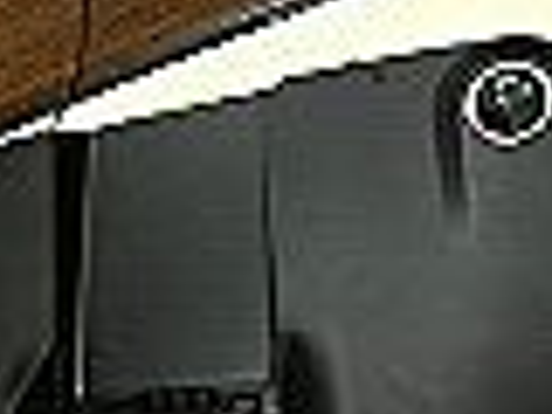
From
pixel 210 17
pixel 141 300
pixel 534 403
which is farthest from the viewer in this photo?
pixel 210 17

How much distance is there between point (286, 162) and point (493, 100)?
14.4cm

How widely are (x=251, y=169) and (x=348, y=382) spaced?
0.560ft

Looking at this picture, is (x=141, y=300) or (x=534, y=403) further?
(x=141, y=300)

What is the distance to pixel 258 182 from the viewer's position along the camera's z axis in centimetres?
46.6

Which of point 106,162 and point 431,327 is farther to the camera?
point 106,162

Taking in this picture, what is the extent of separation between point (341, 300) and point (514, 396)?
0.12m

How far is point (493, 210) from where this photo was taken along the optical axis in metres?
0.40

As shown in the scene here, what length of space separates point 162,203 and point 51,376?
16.3cm

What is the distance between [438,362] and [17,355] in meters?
0.33

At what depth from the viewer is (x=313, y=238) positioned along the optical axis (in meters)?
0.43

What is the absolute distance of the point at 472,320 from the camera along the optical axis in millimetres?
396

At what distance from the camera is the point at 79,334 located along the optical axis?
504mm

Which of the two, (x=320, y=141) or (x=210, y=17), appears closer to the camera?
(x=320, y=141)

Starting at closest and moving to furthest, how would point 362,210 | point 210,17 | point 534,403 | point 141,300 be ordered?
point 534,403, point 362,210, point 141,300, point 210,17

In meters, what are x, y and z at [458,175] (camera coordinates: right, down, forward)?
(0.121, -0.020, 0.413)

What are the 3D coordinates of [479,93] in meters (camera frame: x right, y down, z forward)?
(0.134, -0.074, 0.413)

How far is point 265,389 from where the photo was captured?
406mm

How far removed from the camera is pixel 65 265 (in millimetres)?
511

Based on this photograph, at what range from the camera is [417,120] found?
1.399 ft

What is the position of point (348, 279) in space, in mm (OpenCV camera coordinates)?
(50, 50, 423)

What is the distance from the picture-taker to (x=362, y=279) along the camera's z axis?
420 millimetres

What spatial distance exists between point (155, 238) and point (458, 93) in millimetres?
248
